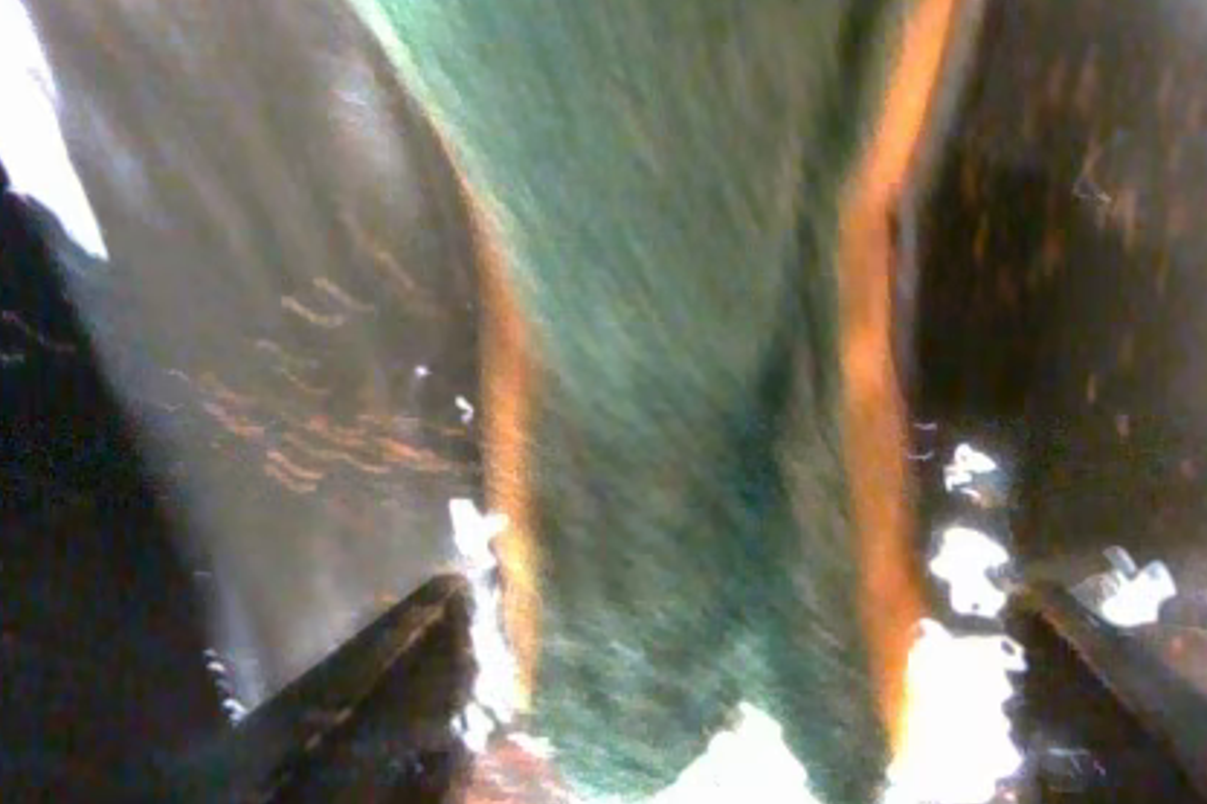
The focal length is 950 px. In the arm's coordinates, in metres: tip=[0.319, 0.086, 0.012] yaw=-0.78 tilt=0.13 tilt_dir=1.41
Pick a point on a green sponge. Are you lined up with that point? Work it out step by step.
Green sponge: pixel (686, 346)
Spot straight below the gripper: (746, 545)
Offset right in the image ≈ -0.007 m
Offset up in the image ≈ 0.024 m
Image right, in the arm's axes = (cos(yaw), sin(yaw)) = (cos(-0.78), sin(-0.78)) = (0.711, -0.703)
Image up, in the arm's axes = (-sin(yaw), cos(yaw)) = (0.703, 0.711)
Move = offset right · image right + offset up · image up = -0.007 · (0.711, -0.703) + 0.024 · (0.703, 0.711) = (0.012, 0.022) m
Goal = tip + move = (0.319, 0.086) + (0.012, 0.022) = (0.331, 0.108) m
Distance to move = √(0.012² + 0.022²) = 0.025 m
Lined up (within 0.02 m)? 0.025 ≥ 0.02, so no
